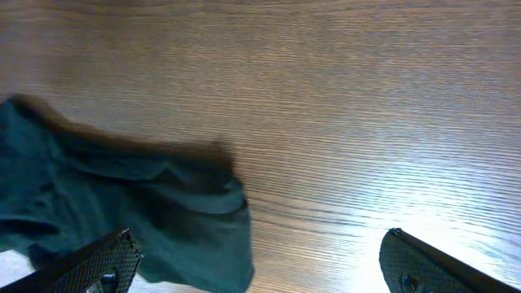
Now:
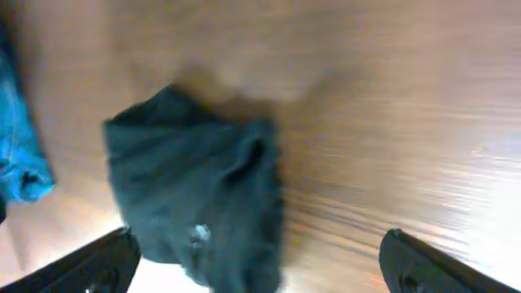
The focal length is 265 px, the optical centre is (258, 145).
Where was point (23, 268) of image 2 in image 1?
out of view
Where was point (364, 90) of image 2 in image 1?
[111, 86]
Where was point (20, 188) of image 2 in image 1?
out of view
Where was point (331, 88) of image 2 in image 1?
[91, 83]
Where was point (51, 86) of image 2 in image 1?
out of view
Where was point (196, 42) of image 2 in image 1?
out of view
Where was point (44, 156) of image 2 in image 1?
out of view
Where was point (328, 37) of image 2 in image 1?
[82, 45]
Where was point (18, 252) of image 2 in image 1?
out of view
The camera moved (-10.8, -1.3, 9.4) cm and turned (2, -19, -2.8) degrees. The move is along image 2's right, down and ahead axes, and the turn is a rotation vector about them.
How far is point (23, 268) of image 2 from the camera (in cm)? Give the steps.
Same point in image 1: out of view, so can't triangulate
Depth by eye ≈ 71.6 cm
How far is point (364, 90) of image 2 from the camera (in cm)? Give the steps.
Same point in image 1: (111, 86)
Lens distortion: small
With the camera's turn undone = (111, 86) rotated by (-2, 19, 2.8) degrees = (214, 97)
Disparity in x = 214 - 364 = -150 px
Pixels from centre = 214 - 258 = -44 px
Depth = (focal length · move right - pixels from centre · move ahead) / disparity = (265 · (-10.8) - (-44) · 9.4) / (-150) = (-2862 - (-413.6)) / (-150) = -2448.4 / (-150) = 16.3 cm
